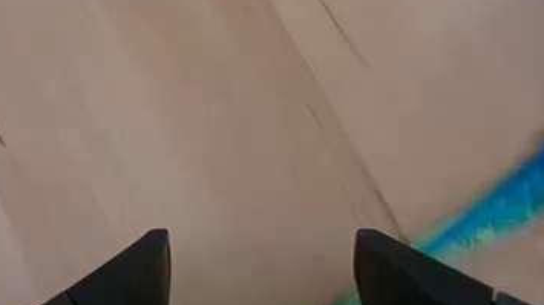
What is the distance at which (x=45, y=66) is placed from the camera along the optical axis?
5.45 inches

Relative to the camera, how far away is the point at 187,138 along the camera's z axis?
140mm

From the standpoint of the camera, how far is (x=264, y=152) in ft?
0.47

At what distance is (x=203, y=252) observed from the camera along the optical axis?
0.434 feet

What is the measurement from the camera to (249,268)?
133mm

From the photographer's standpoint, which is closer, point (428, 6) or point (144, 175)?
point (144, 175)

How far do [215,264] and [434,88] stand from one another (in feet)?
0.27

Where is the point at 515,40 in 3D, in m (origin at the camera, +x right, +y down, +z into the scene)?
(0.075, -0.035, 0.162)

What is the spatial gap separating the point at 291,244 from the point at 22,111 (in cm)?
8.4

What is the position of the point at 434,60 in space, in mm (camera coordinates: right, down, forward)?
(49, -28, 157)

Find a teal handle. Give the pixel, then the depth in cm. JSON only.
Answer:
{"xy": [534, 183], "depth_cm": 15.0}

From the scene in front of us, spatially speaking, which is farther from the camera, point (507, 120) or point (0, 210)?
point (507, 120)

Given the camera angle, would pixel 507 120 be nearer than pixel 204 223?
No

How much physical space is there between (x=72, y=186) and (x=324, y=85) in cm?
7.7

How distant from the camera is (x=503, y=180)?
0.15m

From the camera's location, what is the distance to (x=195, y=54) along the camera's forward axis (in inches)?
5.75

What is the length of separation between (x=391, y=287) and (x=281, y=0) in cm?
9.7

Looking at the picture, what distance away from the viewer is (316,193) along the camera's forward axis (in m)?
0.14
